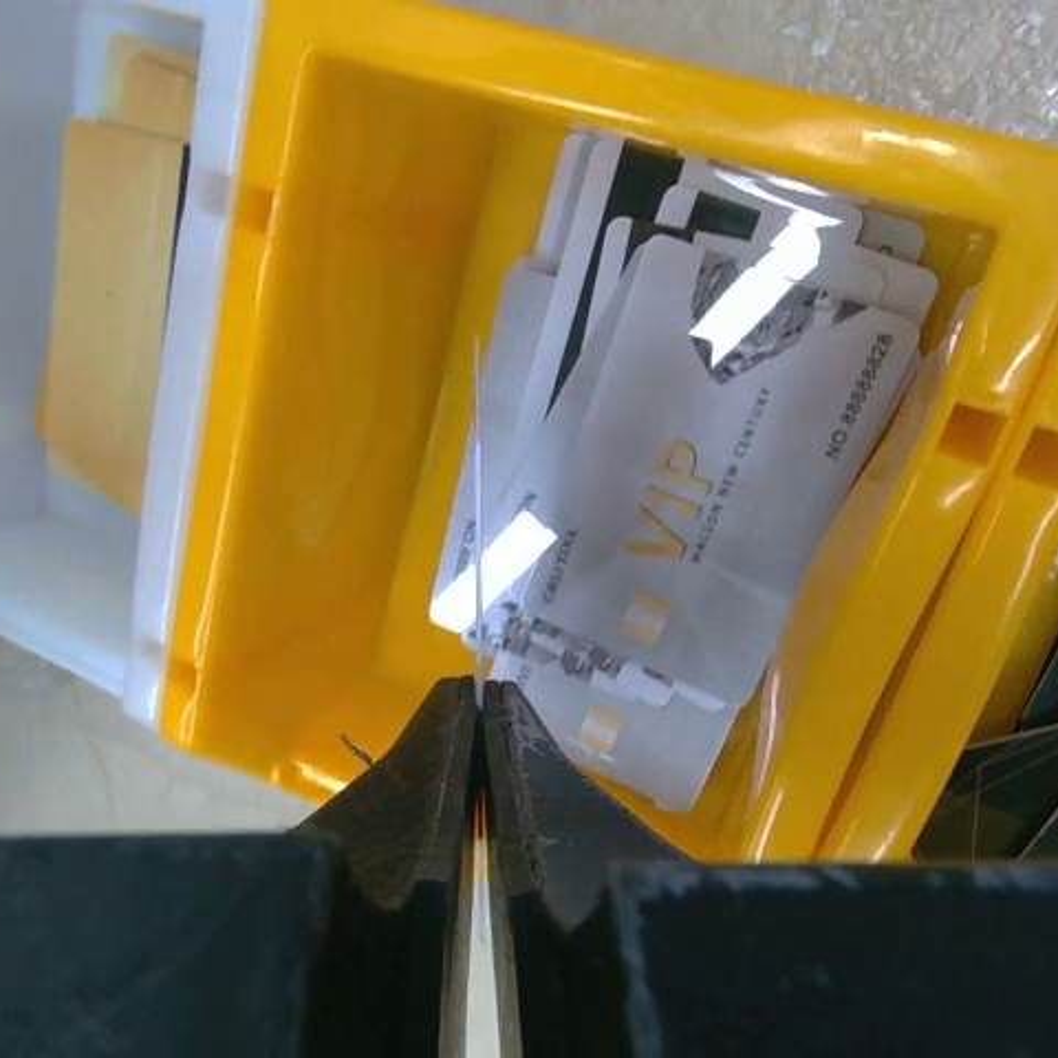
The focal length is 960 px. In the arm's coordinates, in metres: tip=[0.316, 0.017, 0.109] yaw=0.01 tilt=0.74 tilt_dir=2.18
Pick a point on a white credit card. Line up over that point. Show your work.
White credit card: pixel (739, 408)
Going straight down, the gripper lands at: (626, 603)
Error right in the picture: about 0.021 m
Error up in the picture: about 0.043 m
Picture right, in the arm's axes = (cos(yaw), sin(yaw)) = (cos(0.01), sin(0.01)) = (1.000, 0.010)
Picture up, in the arm's axes = (-sin(yaw), cos(yaw)) = (-0.010, 1.000)
Move = error right * picture right + error up * picture up = 0.021 * (1.000, 0.010) + 0.043 * (-0.010, 1.000) = (0.021, 0.043) m
New position = tip + move = (0.316, 0.017) + (0.021, 0.043) = (0.337, 0.060) m
Distance to move = sqrt(0.021^2 + 0.043^2) = 0.048 m
Lined up before the move (within 0.02 m)? 0.048 >= 0.02, so no
